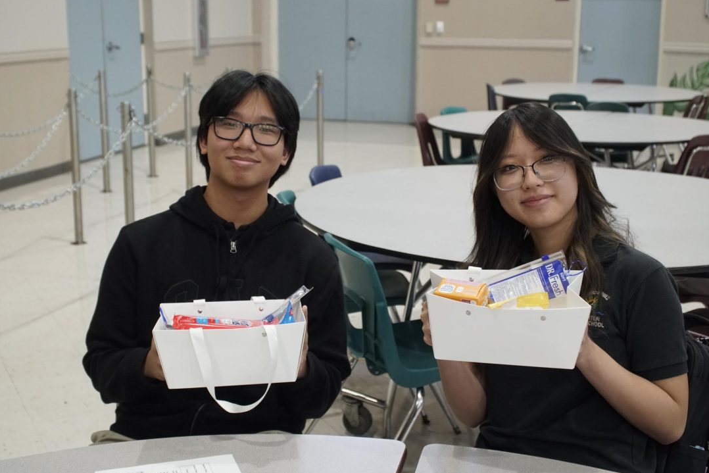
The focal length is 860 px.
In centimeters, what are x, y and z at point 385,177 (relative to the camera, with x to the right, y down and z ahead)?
(13, -25, 365)

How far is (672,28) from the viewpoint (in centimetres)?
964

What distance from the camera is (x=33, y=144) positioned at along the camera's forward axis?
23.3ft

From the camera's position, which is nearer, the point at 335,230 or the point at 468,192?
the point at 335,230

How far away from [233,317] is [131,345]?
475mm

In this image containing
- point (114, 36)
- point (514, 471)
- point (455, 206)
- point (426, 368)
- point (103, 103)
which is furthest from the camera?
point (114, 36)

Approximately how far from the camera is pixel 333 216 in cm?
286

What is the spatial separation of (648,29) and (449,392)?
922cm

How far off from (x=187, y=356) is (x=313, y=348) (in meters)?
0.49

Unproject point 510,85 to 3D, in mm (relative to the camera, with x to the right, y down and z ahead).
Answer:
(1405, -1367, 7804)

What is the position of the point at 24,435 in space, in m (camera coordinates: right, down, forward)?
(-1.12, 0.68, 2.90)

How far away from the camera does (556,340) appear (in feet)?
3.91

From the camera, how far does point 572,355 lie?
1.20m

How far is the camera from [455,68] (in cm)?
1052

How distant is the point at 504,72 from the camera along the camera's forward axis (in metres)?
10.3

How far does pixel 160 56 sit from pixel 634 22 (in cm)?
531

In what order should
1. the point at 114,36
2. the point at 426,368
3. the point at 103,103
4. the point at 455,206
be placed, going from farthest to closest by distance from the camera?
the point at 114,36 > the point at 103,103 > the point at 455,206 > the point at 426,368

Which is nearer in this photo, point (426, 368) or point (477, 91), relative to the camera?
point (426, 368)

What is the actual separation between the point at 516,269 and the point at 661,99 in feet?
19.6

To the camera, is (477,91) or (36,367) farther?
(477,91)

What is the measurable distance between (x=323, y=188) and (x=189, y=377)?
2.16m

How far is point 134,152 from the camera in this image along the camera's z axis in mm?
8743

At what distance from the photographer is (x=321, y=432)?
296cm
